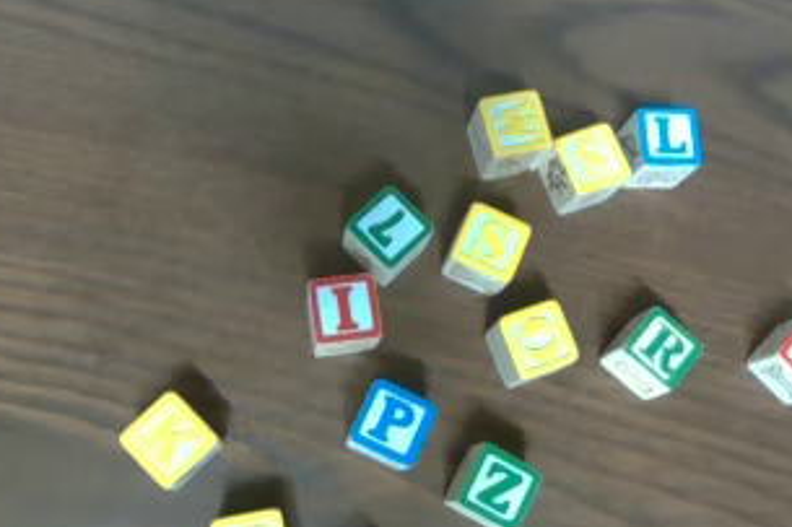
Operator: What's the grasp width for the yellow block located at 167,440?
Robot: roughly 3.1 cm
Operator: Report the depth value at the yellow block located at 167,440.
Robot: roughly 35.2 cm
